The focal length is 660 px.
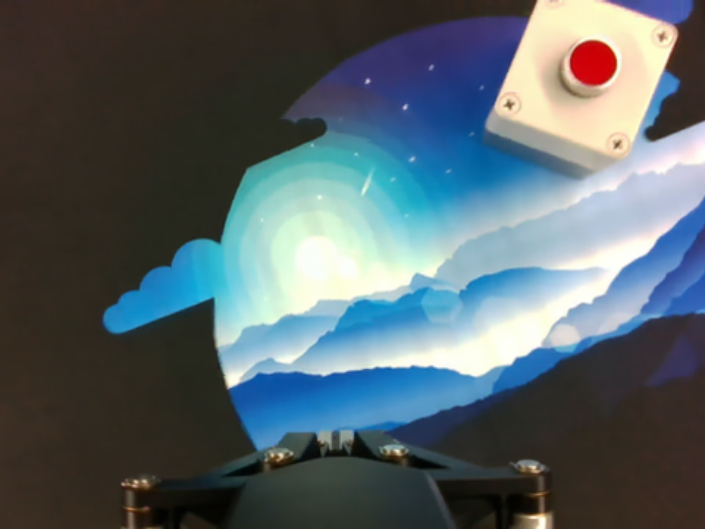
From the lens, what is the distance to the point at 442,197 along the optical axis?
440mm

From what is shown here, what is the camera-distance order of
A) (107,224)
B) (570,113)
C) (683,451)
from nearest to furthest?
(570,113) < (683,451) < (107,224)

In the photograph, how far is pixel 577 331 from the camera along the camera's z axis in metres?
0.43

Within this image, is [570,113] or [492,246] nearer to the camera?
[570,113]

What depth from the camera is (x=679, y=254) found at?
427 mm

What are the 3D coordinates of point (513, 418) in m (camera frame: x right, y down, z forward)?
(0.105, 0.100, 0.433)

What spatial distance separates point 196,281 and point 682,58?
1.142 feet

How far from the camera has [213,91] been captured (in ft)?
1.49

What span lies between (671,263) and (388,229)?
0.594ft

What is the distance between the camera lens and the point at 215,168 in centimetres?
45.3

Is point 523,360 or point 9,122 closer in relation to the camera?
point 523,360

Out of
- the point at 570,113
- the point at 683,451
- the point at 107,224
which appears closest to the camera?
the point at 570,113

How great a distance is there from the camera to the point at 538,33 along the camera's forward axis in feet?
1.17

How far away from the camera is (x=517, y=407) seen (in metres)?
0.43

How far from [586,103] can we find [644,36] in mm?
45

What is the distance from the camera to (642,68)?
1.151 feet

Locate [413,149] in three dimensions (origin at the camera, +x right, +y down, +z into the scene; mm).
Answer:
(40, -77, 442)

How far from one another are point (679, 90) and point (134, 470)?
0.44 metres

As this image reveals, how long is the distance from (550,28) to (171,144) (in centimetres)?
25.3

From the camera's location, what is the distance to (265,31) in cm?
45.2

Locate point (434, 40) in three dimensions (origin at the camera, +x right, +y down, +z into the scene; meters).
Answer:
(0.054, -0.148, 0.443)

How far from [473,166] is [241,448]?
24.4 cm

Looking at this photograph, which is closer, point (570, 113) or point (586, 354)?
point (570, 113)
